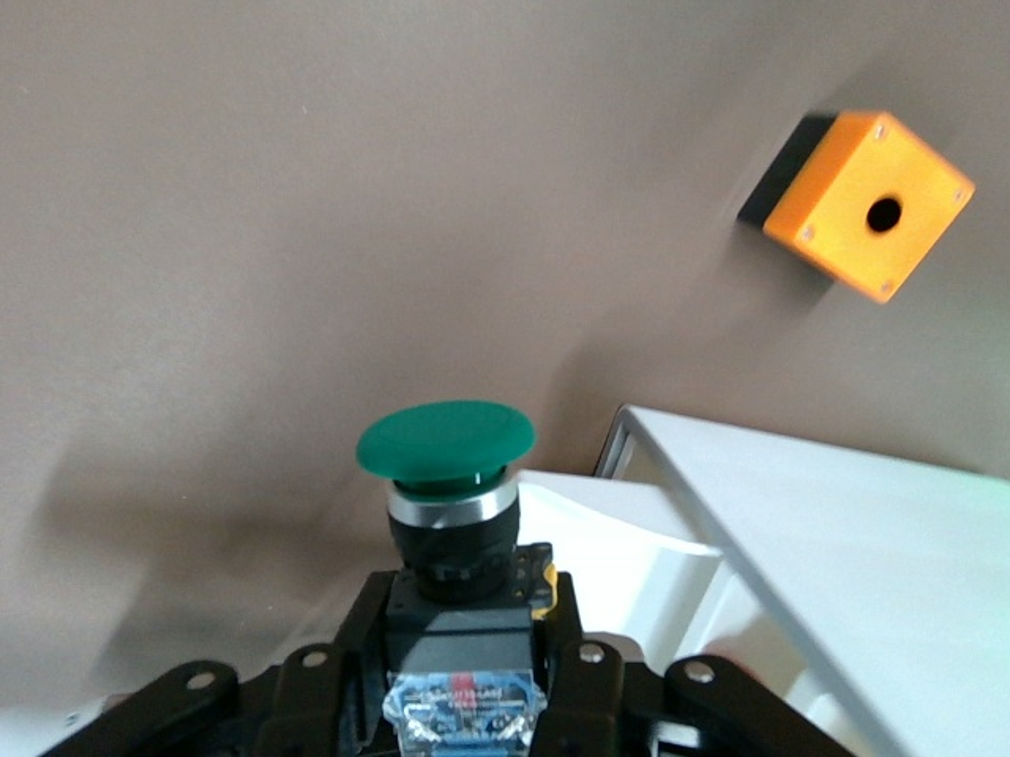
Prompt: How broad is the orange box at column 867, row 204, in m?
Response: About 0.101 m

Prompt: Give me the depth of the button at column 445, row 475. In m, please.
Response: About 0.125 m

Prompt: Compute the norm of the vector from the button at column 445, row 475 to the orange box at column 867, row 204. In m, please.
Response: About 0.302 m

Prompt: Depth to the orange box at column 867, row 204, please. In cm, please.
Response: About 32.0 cm

